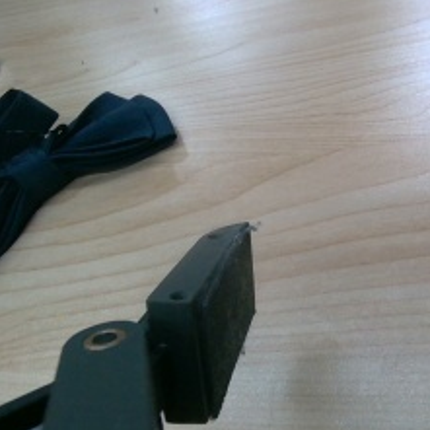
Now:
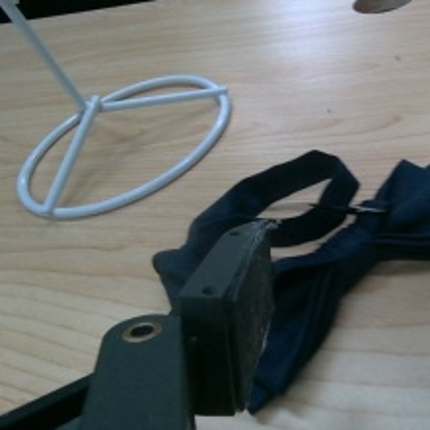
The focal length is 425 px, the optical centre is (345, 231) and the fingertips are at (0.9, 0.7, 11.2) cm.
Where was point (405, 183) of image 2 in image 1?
[99, 110]
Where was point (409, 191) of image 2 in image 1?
[98, 116]
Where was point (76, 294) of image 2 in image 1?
out of view
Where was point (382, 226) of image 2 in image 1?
[62, 144]
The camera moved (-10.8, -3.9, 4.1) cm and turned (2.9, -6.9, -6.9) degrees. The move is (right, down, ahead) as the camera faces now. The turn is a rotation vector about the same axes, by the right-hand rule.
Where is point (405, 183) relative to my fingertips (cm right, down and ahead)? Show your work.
Same point in image 1: (99, 110)
Lens distortion: small
With the camera's turn undone = (99, 110) rotated by (-2.9, 6.9, 6.9) degrees = (179, 115)
Parallax in x = 179 - 405 = -226 px
Pixels from centre = 179 - 345 = -166 px
Depth = (focal length · move right - pixels from centre · move ahead) / parallax = (425 · (-10.8) - (-166) · 4.1) / (-226) = (-4590 - (-680.6)) / (-226) = -3909.4 / (-226) = 17.3 cm
Right of the camera = (x - centre x) · depth / focal length = (405 - 345) · 17.3 / 425 = 2.4 cm
Down from the camera = (y - centre y) · depth / focal length = (183 - 231) · 17.3 / 425 = -2.0 cm
Offset = (right, down, depth) - fingertips = (2.4, -2.0, 17.3) - (0.9, 0.7, 11.2) = (1.5, -2.7, 6.1) cm
Between the fingers? no
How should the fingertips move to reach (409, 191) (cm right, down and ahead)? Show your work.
Same point in image 1: (98, 116)
Lens distortion: small
With the camera's turn undone = (98, 116) rotated by (-2.9, 6.9, 6.9) degrees = (178, 121)
Parallax in x = 178 - 409 = -231 px
Pixels from centre = 178 - 345 = -167 px
Depth = (focal length · move right - pixels from centre · move ahead) / parallax = (425 · (-10.8) - (-167) · 4.1) / (-231) = (-4590 - (-684.7)) / (-231) = -3905.3 / (-231) = 16.9 cm
Right of the camera = (x - centre x) · depth / focal length = (409 - 345) · 16.9 / 425 = 2.5 cm
Down from the camera = (y - centre y) · depth / focal length = (191 - 231) · 16.9 / 425 = -1.6 cm
Offset = (right, down, depth) - fingertips = (2.5, -1.6, 16.9) - (0.9, 0.7, 11.2) = (1.6, -2.3, 5.7) cm
Between the fingers? no
